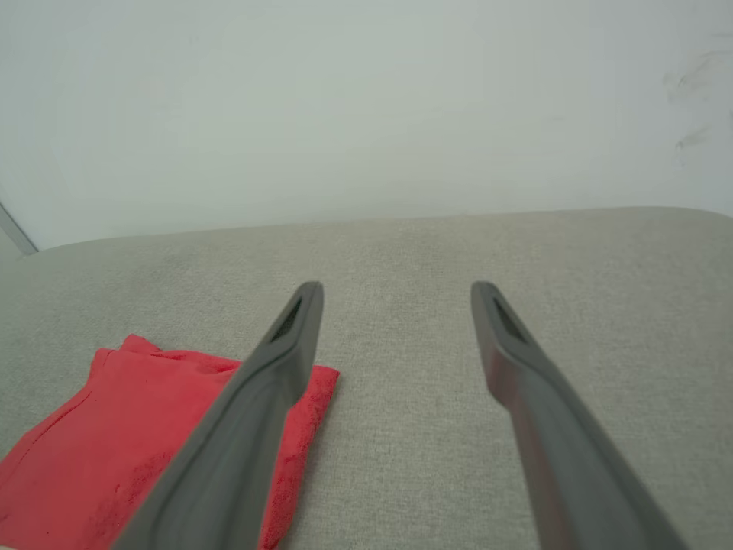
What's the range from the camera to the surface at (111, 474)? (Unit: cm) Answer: 23.5 centimeters.
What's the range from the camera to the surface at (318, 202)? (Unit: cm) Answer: 72.1 centimeters.
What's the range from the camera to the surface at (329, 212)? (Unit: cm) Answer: 72.8 centimeters.
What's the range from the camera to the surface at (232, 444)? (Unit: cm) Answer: 6.4 centimeters.
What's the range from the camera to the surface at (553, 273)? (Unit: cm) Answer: 35.0 centimeters.
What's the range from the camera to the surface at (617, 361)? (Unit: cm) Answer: 26.1 centimeters.
